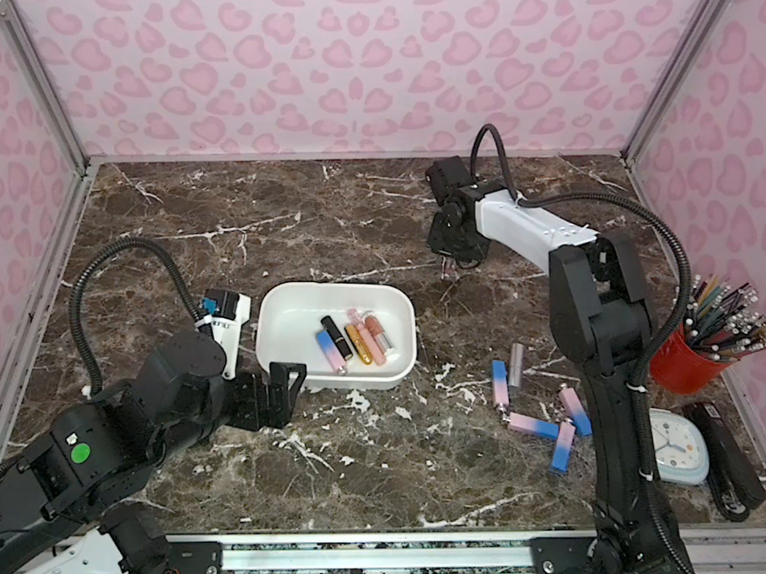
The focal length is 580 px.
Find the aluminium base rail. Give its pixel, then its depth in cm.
(752, 568), 76.2 cm
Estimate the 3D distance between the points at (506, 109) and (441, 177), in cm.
37.4
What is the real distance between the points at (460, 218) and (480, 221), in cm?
3.5
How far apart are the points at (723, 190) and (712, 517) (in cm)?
53.4
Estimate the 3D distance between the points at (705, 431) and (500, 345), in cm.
30.1
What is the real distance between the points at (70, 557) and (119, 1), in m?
0.829
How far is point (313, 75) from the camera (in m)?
1.128
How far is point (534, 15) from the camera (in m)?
1.033
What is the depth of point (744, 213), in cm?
96.4
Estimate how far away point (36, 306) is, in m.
1.065
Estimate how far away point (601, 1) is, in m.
1.013
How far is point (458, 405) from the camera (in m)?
0.897
